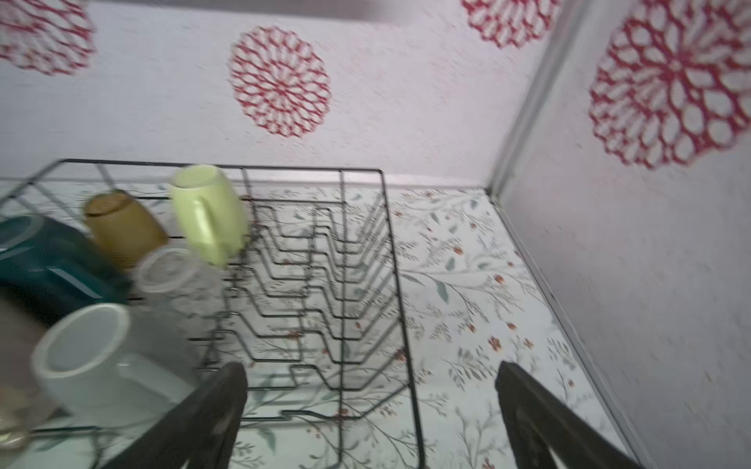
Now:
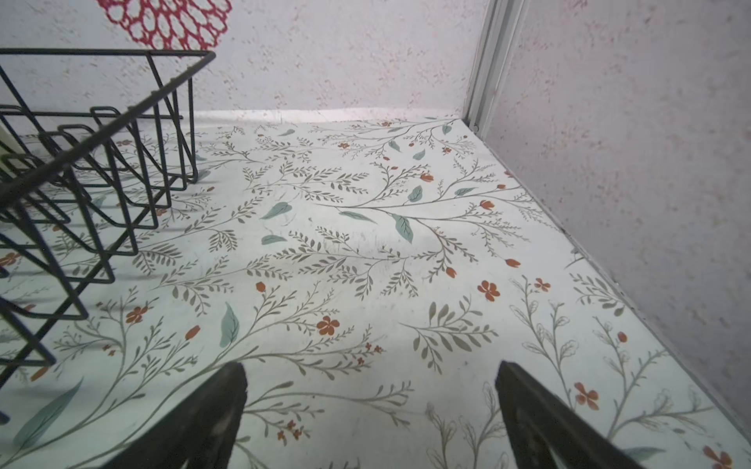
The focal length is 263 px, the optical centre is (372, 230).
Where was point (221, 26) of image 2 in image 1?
[318, 120]
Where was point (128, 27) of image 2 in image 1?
[256, 118]
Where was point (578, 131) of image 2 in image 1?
[569, 231]
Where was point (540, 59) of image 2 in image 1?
[549, 169]
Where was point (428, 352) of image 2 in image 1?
[457, 378]
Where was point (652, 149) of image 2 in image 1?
[610, 262]
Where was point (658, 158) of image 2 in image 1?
[613, 270]
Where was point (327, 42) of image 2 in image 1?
[391, 133]
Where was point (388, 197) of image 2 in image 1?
[431, 265]
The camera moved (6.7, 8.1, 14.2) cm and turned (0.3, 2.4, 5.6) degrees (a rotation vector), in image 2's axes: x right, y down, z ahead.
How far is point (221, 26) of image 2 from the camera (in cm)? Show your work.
Same point in image 1: (318, 120)
Lens distortion: small, but non-square pixels can throw off triangulation
Depth by eye ≈ 36.6 cm
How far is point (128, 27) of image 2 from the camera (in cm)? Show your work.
Same point in image 1: (256, 118)
Lens distortion: small, but non-square pixels can throw off triangulation
Depth by eye ≈ 35.2 cm
